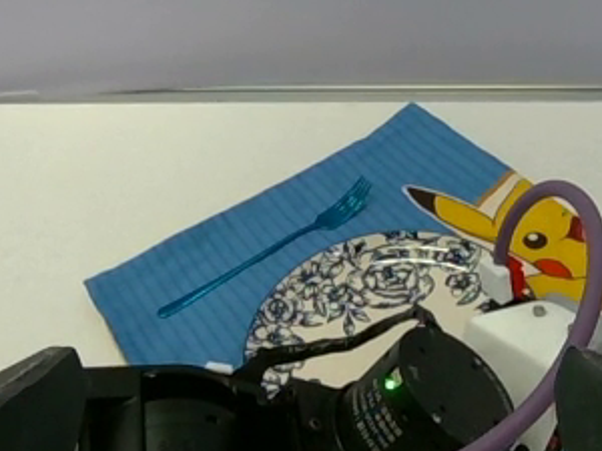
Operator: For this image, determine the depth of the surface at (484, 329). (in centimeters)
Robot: Approx. 35.3 cm.
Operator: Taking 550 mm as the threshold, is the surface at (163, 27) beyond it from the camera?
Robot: Yes.
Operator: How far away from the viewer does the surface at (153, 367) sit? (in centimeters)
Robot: Approx. 30.2 cm.
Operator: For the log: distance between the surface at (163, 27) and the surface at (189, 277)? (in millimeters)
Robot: Approx. 334 mm.
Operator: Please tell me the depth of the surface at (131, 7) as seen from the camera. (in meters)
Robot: Approx. 0.871 m.
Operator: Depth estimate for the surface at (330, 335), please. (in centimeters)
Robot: Approx. 59.4 cm.
